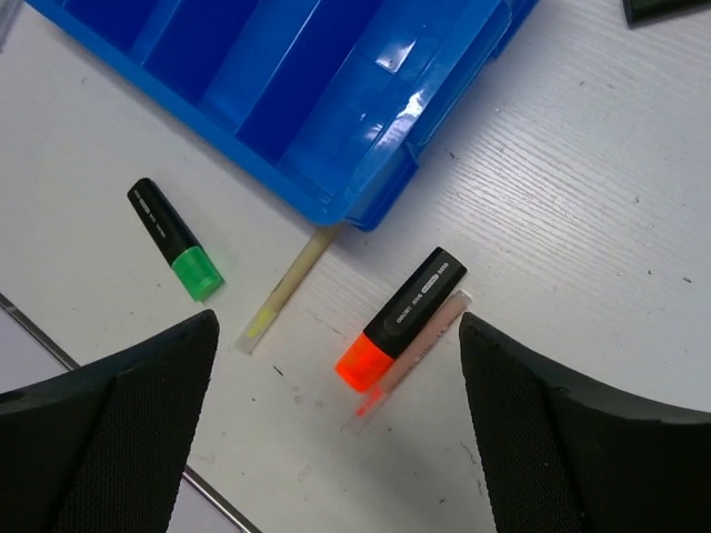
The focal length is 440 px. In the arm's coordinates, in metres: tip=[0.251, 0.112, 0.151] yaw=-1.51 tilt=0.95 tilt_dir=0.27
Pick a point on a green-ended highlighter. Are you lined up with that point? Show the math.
Green-ended highlighter: at (176, 241)
Where the gripper would land if it went straight down: (403, 307)
Gap right in the image ≈ -0.169 m
Gap up in the image ≈ 0.044 m
Image right, in the arm's axes = (cos(yaw), sin(yaw)) = (cos(-1.51), sin(-1.51)) = (0.061, -0.998)
Image up, in the arm's axes = (-sin(yaw), cos(yaw)) = (0.998, 0.061)
Move = gap right × image right + gap up × image up = -0.169 × (0.061, -0.998) + 0.044 × (0.998, 0.061) = (0.034, 0.171) m
Goal = tip + move = (0.251, 0.112) + (0.034, 0.171) = (0.285, 0.283) m
Length of the move = √(0.034² + 0.171²) = 0.174 m
Lined up (within 0.02 m)? 0.174 ≥ 0.02, so no
